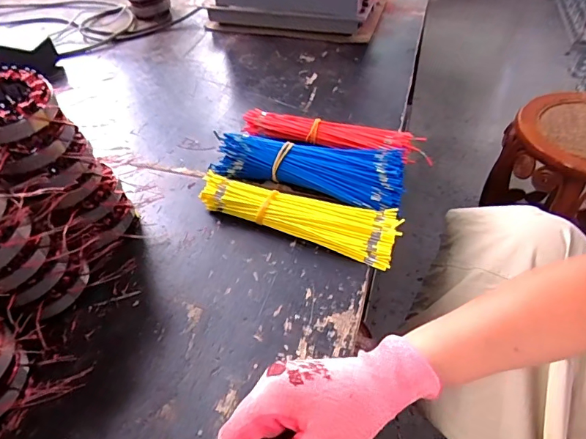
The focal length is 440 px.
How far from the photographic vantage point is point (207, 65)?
832 mm

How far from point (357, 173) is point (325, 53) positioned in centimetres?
38.3

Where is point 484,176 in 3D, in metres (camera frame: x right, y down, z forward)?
(0.603, -0.136, 1.356)

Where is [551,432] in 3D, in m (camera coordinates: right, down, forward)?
(0.251, 0.207, 0.417)

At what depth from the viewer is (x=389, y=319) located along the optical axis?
1050 millimetres

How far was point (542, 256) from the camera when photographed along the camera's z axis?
0.471 m

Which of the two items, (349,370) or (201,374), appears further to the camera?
(201,374)

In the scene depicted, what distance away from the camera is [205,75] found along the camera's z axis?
2.640 ft

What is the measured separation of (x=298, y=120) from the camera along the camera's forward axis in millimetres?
633

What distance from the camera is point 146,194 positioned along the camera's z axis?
57.4 centimetres

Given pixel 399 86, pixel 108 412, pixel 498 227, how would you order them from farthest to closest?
pixel 399 86, pixel 498 227, pixel 108 412

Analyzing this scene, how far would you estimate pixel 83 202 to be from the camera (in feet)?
1.576

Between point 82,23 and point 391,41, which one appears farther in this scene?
point 82,23

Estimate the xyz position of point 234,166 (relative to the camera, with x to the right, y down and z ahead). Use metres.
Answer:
(-0.076, -0.069, 0.571)

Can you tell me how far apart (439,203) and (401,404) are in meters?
1.096

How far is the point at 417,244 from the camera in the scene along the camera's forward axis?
1.205 meters

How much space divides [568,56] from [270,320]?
1962mm

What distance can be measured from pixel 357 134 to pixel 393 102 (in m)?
0.136

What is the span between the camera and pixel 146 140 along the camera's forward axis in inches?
25.84

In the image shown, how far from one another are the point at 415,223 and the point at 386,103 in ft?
1.987

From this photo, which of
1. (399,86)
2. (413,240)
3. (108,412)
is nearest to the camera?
(108,412)

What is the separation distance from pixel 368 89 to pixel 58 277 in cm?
53.4

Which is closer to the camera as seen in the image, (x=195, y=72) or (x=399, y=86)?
(x=399, y=86)
